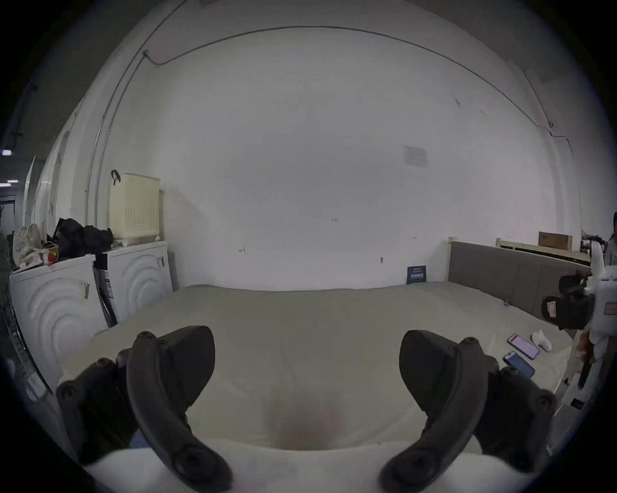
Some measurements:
Prompt: Am I right that the point at (385, 131) is closer to the camera than the point at (253, 360), or not?
Response: Nope.

Prompt: Am I right that the point at (403, 391) is closer to the camera than the point at (435, 229), or not?
Response: Yep.

Prompt: Am I right that the point at (338, 99) is closer to the camera than the point at (344, 389), or not?
Response: Nope.

